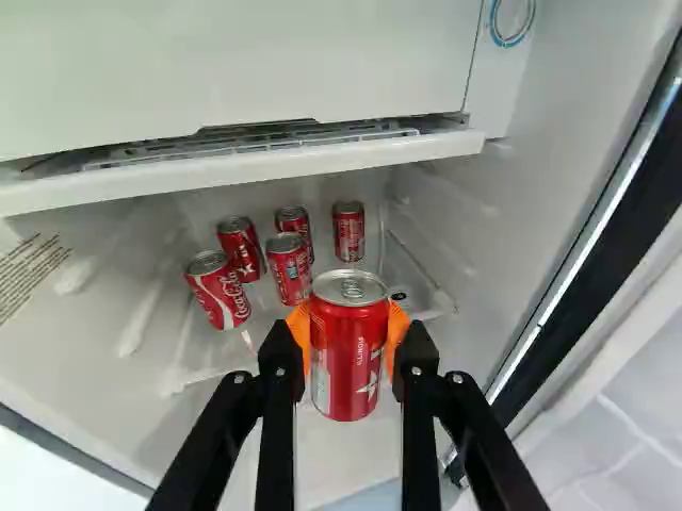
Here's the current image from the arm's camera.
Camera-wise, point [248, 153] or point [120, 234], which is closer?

Point [248, 153]

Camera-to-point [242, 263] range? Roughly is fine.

~414 mm

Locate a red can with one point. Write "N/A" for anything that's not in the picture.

[347, 362]

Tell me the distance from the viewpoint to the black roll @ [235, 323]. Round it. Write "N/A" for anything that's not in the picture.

N/A

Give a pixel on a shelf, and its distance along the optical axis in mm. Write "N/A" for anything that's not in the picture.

[266, 165], 176 mm

